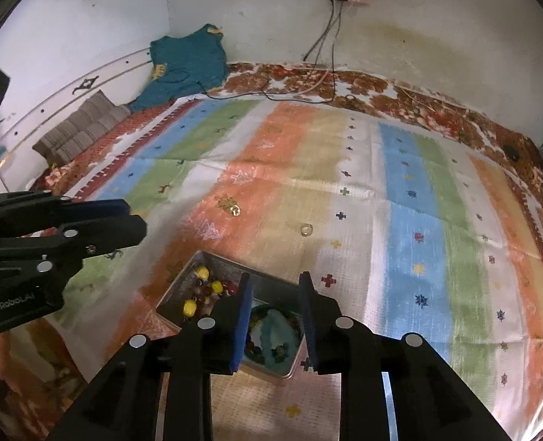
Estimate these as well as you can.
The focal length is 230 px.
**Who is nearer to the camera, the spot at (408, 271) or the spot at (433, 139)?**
Going with the spot at (408, 271).

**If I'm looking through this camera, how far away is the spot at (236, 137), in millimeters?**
528 mm from the camera.

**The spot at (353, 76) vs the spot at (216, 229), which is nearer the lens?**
Should be the spot at (216, 229).

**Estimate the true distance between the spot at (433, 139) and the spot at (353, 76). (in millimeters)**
~443 mm

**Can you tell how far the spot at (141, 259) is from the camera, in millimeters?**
Around 295 mm.

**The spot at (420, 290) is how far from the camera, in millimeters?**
It's about 262 mm away.

